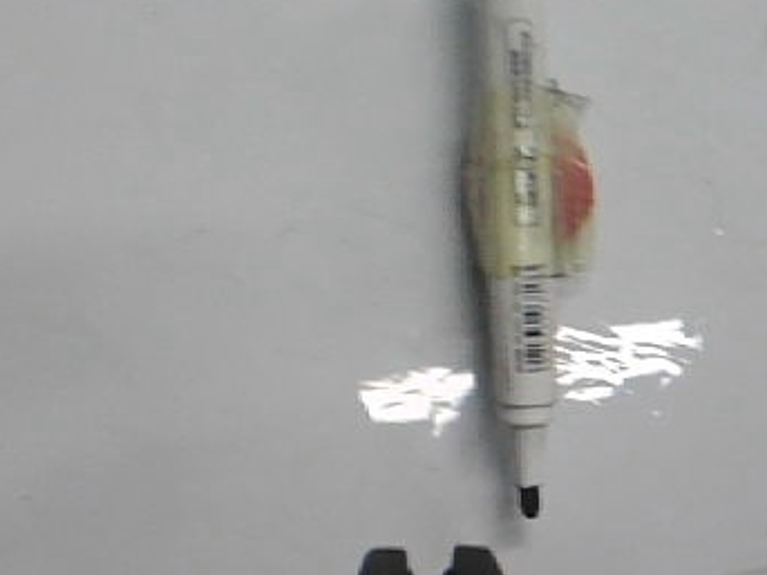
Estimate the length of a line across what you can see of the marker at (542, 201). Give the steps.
True size ≈ 2.8 cm
Endpoints: (470, 201), (591, 201)
Size in the image = 591 − 470 = 121 px
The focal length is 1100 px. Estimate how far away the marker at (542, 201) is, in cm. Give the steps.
Distance from the camera = focal length × true size / size in the image = 1100 × 2.8 / 121 = 25.5 cm
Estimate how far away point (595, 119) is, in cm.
26.1
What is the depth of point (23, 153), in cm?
24.3
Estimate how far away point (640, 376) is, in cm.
26.6
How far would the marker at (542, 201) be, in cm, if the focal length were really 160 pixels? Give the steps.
Distance from the camera = focal length × true size / size in the image = 160 × 2.8 / 121 = 3.7 cm
